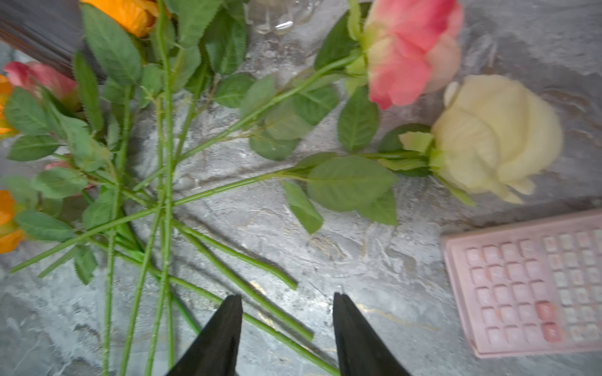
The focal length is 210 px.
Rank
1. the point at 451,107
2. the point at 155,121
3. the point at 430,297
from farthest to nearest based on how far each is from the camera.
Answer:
1. the point at 155,121
2. the point at 430,297
3. the point at 451,107

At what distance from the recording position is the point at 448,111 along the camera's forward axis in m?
0.138

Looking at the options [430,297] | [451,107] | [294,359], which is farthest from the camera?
[294,359]

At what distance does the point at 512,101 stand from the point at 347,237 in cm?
13.5

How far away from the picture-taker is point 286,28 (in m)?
0.203

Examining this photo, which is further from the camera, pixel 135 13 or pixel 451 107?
pixel 135 13

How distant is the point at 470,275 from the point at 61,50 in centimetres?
40.6

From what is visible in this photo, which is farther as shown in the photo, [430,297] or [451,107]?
[430,297]

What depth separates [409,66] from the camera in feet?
0.457

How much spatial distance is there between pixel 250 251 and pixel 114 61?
0.214 meters

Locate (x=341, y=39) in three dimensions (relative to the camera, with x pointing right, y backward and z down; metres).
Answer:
(0.042, -0.167, -0.109)

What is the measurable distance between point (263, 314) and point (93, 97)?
0.251m

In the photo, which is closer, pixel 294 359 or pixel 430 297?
pixel 430 297

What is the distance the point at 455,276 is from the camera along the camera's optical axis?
0.517ft

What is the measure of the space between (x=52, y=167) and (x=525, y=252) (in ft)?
1.445

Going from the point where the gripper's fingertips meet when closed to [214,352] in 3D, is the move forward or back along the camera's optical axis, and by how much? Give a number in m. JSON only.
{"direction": "back", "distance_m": 0.032}

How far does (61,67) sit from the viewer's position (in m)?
0.220

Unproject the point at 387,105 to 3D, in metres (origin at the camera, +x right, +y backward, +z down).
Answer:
(0.078, -0.165, -0.058)

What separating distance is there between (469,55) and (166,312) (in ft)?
1.203

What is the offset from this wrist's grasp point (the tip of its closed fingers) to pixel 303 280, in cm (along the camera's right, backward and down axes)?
(1.3, -10.1, 3.3)

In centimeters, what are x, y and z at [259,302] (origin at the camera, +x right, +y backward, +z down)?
(-2.8, -20.3, 10.6)

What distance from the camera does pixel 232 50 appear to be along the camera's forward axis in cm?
21.0

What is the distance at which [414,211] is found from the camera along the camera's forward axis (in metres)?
0.176

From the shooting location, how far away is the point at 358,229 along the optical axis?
0.186 metres

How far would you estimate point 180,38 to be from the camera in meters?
0.180

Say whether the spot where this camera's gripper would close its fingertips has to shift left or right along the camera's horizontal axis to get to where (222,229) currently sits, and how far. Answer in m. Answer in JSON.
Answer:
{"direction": "left", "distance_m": 0.069}

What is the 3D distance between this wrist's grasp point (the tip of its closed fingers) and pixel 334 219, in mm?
107
